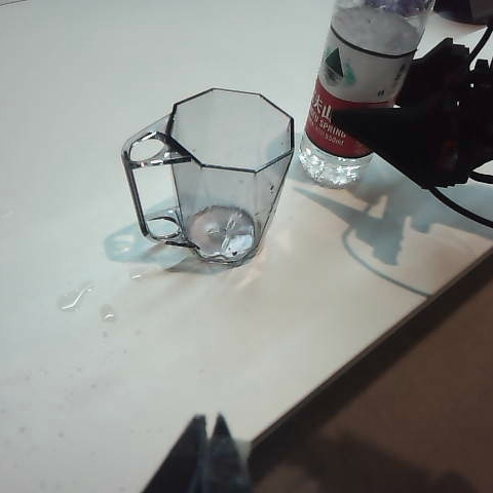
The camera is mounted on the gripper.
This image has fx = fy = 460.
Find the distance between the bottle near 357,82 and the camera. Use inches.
12.8 in.
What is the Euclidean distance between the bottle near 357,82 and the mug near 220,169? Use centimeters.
13.2 cm.
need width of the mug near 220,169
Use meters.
0.101 m.
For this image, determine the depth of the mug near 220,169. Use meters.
0.262 m.
